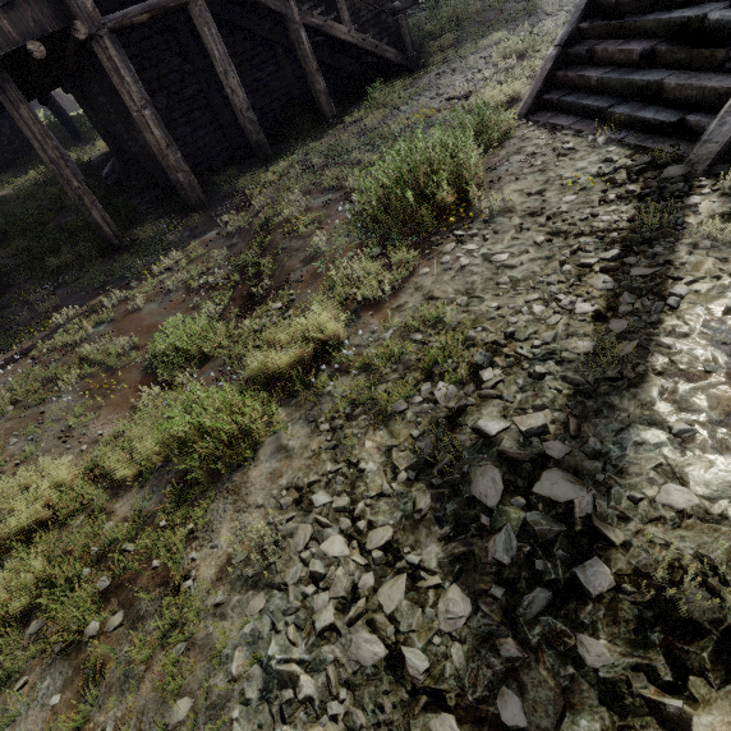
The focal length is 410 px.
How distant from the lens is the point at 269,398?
3.83 meters

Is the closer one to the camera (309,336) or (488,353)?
(488,353)

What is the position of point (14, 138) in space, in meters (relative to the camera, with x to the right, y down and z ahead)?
(-15.81, -10.22, 18.96)

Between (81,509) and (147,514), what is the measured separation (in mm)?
1015

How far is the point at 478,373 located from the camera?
3.08 m

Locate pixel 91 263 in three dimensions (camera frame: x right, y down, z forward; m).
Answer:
(-6.72, -2.48, 10.23)

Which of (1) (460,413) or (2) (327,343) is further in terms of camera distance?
(2) (327,343)

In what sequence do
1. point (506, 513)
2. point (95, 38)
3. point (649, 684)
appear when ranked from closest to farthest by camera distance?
point (649, 684), point (506, 513), point (95, 38)

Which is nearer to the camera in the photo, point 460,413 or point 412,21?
point 460,413

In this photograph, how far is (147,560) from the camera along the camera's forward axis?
9.94ft

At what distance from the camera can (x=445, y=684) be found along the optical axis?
6.04 ft

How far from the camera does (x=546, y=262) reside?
151 inches

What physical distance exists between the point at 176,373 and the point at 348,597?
4438 mm

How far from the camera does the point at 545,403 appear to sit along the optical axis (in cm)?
269

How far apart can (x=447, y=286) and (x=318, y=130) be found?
10.2m

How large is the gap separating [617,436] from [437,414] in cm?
114

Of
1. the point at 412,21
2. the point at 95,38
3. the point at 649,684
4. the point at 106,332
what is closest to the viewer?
the point at 649,684

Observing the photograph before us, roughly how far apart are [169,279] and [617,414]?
8273 millimetres

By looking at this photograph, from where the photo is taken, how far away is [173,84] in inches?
468

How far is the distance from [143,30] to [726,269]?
1440cm

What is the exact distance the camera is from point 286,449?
3.30 m

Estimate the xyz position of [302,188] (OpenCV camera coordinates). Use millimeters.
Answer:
(-1310, -3688, 8638)

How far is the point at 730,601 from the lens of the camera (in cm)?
169
